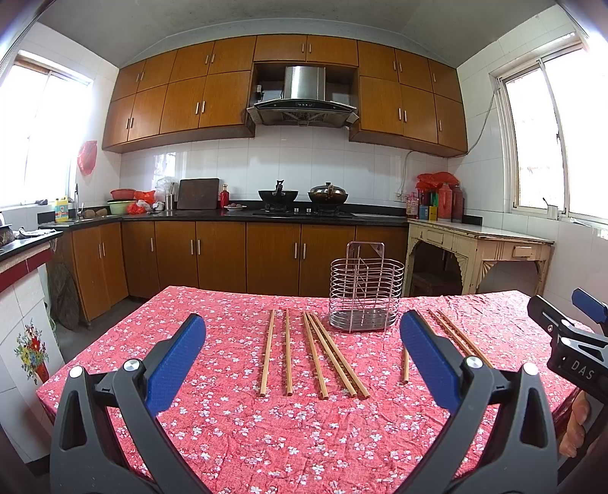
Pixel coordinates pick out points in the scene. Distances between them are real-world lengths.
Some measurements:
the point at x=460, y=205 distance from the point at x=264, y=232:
1.7 metres
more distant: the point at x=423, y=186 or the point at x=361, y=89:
the point at x=423, y=186
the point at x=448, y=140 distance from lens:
1.7 metres
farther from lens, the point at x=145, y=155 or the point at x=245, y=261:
the point at x=145, y=155
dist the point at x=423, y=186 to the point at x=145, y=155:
2.9 metres
